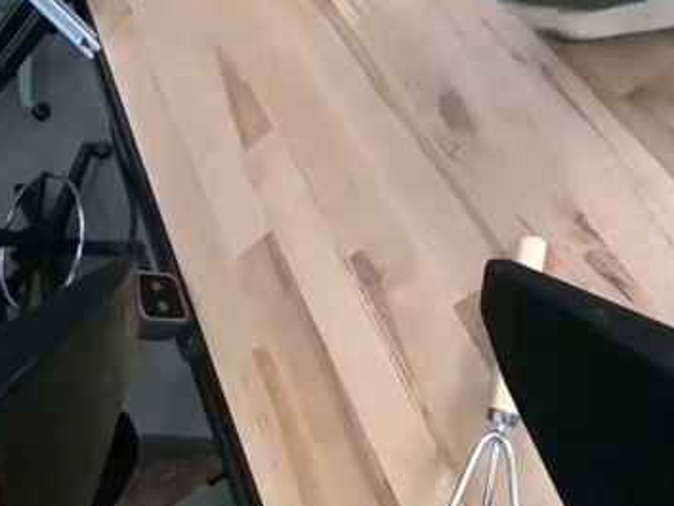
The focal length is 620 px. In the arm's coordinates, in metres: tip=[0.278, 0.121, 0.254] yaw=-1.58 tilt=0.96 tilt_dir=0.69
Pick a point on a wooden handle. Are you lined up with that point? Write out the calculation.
Wooden handle: pixel (533, 249)
Where the gripper would land if lowered vertically: (666, 343)
Offset right in the image ≈ -0.049 m
Offset up in the image ≈ 0.051 m
Image right, in the arm's axes = (cos(yaw), sin(yaw)) = (cos(-1.58), sin(-1.58)) = (-0.009, -1.000)
Image up, in the arm's axes = (-sin(yaw), cos(yaw)) = (1.000, -0.009)
Move = offset right × image right + offset up × image up = -0.049 × (-0.009, -1.000) + 0.051 × (1.000, -0.009) = (0.051, 0.049) m
Goal = tip + move = (0.278, 0.121) + (0.051, 0.049) = (0.329, 0.170) m
Distance to move = √(0.051² + 0.049²) = 0.071 m
Lined up (within 0.02 m)? 0.071 ≥ 0.02, so no
